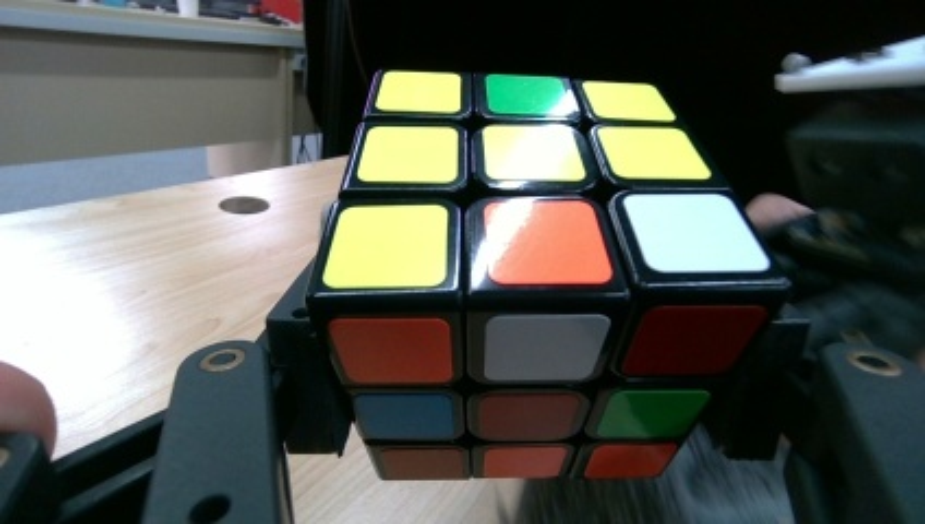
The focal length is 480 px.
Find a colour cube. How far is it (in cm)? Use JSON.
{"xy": [548, 287], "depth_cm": 6.3}
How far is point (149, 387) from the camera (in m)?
0.26
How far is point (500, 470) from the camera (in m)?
0.10
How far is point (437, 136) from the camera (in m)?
0.08
